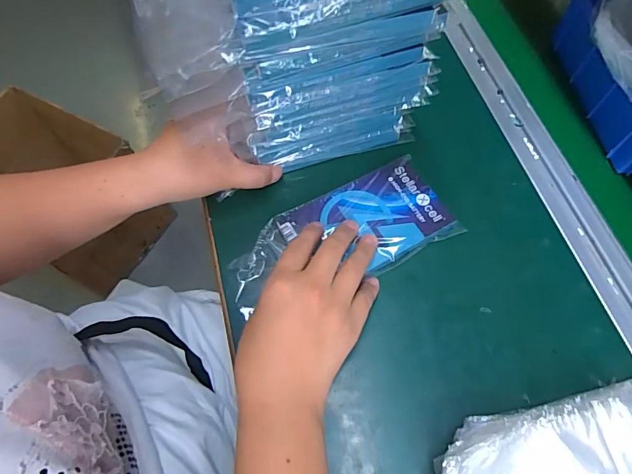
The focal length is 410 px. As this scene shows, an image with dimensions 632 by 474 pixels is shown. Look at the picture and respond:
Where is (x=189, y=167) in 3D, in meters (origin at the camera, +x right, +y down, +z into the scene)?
(-0.103, -0.057, 0.332)

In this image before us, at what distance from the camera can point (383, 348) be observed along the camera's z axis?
1.060ft

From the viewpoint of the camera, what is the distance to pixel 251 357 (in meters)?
0.26

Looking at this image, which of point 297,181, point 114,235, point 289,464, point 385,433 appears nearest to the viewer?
point 289,464

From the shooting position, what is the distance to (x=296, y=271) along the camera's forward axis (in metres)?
0.28

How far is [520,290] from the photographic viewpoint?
0.34 meters

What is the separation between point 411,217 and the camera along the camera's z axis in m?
0.35

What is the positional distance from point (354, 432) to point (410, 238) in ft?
0.51

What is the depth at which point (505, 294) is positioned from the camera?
33.6 cm

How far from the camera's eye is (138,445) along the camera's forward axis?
1.001ft

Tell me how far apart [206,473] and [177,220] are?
0.94 meters

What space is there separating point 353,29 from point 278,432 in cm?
24.8

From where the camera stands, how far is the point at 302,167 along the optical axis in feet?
1.27

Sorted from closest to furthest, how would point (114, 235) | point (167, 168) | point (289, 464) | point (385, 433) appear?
point (289, 464)
point (385, 433)
point (167, 168)
point (114, 235)

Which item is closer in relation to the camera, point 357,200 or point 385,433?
point 385,433

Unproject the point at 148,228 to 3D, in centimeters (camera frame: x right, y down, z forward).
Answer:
(-46.8, -2.4, 113.9)

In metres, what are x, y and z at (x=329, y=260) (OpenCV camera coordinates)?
(0.010, 0.017, 0.287)

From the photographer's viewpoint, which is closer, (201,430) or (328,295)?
(328,295)

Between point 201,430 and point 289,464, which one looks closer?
point 289,464

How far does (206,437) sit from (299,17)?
0.33 m

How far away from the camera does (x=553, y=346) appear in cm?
32.0

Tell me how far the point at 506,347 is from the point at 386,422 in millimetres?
112

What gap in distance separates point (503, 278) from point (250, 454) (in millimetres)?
239
